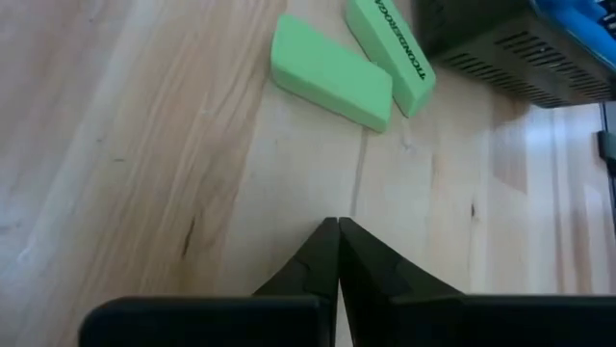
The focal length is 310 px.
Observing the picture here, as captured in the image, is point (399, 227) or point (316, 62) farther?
point (399, 227)

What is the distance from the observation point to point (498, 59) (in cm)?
15.1

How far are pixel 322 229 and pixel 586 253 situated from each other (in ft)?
0.712

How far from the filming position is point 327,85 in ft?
0.392

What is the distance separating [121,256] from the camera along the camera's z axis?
0.302 feet

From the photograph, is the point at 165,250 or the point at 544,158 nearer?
the point at 165,250

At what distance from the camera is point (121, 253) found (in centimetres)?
9.2

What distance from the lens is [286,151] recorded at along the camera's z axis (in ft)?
0.397

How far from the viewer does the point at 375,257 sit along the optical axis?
0.075m

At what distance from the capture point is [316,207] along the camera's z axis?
0.123 m

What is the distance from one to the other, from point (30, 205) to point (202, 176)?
46 mm

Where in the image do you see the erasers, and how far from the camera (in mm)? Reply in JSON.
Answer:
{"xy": [331, 70], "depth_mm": 121}

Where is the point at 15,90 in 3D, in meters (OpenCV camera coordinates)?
(-0.079, -0.023, 0.083)

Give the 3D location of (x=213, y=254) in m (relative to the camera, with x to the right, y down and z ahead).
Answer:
(-0.032, 0.026, 0.103)

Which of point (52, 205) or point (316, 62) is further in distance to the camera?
point (316, 62)

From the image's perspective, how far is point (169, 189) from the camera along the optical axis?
101 millimetres

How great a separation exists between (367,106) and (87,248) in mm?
107

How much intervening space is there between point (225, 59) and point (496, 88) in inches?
6.47
